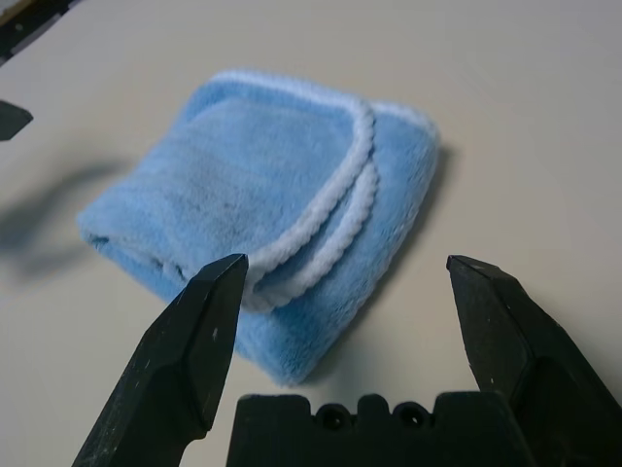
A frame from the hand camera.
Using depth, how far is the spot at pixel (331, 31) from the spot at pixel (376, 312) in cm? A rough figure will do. 25
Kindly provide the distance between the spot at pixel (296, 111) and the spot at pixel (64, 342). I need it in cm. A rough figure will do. 18
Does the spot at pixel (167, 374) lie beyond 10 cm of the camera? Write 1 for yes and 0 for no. 0
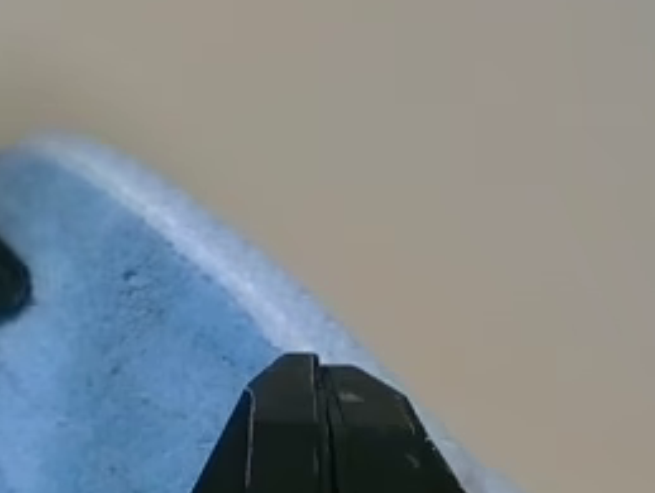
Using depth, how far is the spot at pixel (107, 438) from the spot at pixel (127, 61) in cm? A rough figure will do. 15
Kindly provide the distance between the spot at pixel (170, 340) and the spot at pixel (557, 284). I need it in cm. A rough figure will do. 10
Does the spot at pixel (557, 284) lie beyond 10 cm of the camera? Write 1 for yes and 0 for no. 1
